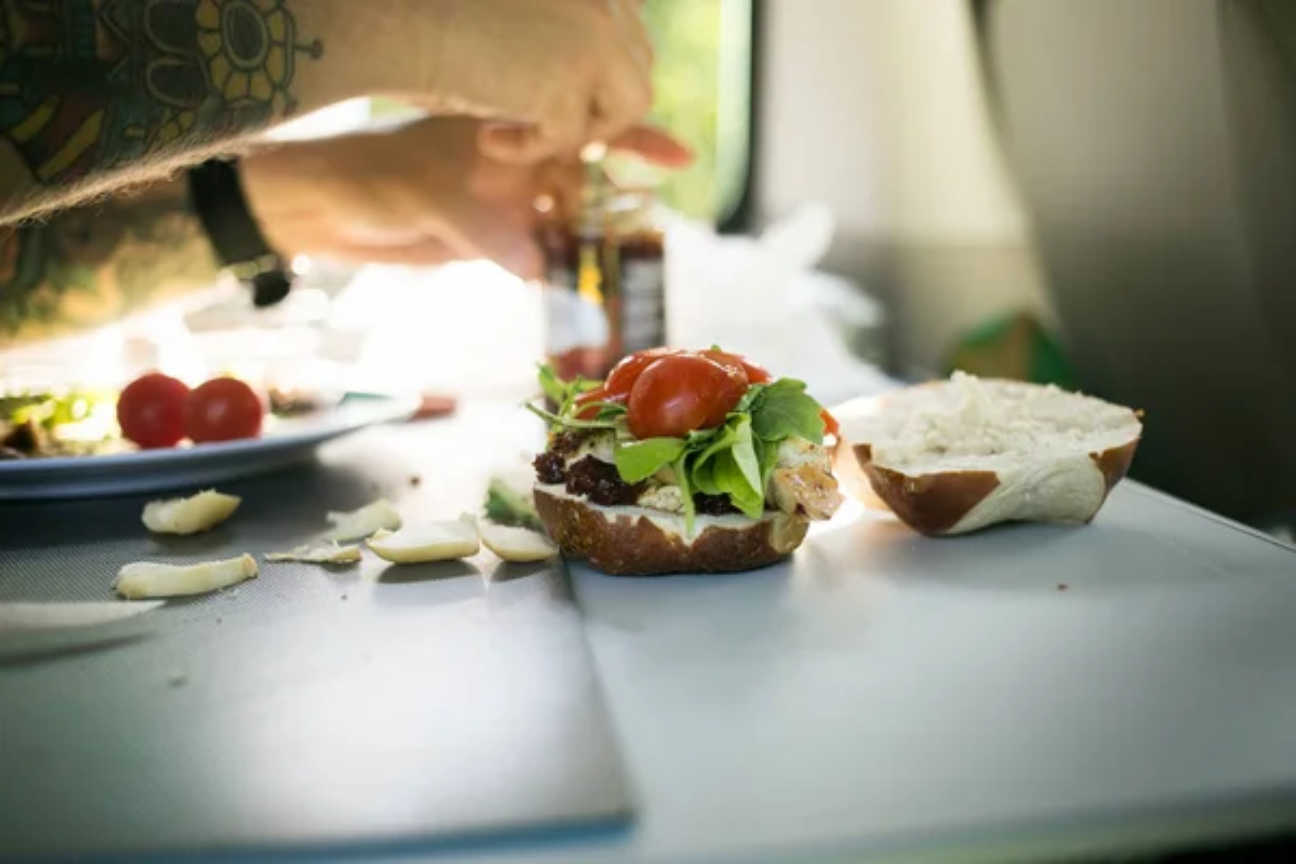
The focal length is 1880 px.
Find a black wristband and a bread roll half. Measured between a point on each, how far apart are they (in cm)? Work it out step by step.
Black wristband: pixel (236, 232), depth ≈ 86.4 cm
Bread roll half: pixel (986, 452), depth ≈ 62.5 cm
Difference in the image plane ≈ 31.7 cm
Depth difference = 86.4 − 62.5 = 23.9 cm
Total distance = √(difference in the image plane² + depth difference²) = √(31.7² + 23.9²) = 39.7 cm
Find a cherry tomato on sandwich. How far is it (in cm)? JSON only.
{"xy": [683, 396], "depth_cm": 57.6}
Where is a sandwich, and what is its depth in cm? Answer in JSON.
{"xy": [683, 465], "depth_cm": 57.4}
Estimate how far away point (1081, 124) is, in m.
0.783
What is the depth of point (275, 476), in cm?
74.1
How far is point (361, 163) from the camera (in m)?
0.965
